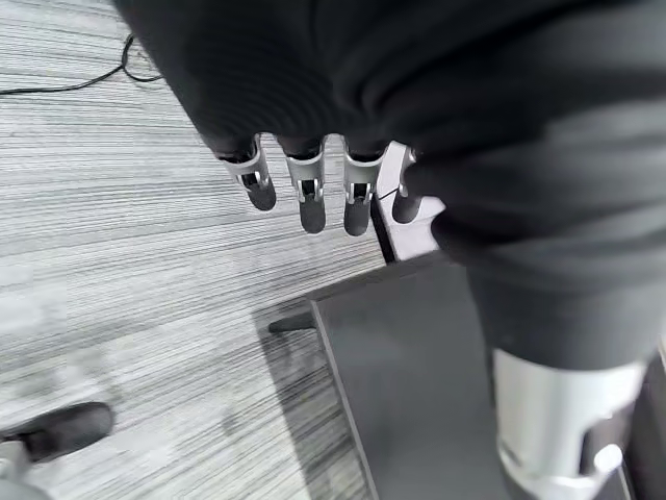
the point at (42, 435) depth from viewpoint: 44 cm
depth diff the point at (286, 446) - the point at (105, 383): 15 cm
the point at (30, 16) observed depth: 54 cm
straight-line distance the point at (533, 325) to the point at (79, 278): 65 cm
